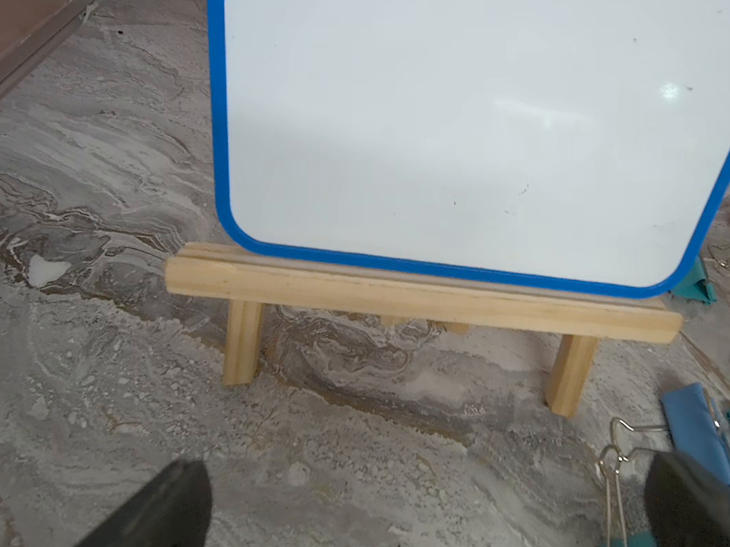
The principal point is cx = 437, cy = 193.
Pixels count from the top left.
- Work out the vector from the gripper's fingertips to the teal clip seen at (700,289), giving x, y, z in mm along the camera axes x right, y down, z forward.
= [194, 5, 238]
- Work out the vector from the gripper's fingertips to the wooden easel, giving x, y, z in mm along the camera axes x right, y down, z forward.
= [-82, -26, 89]
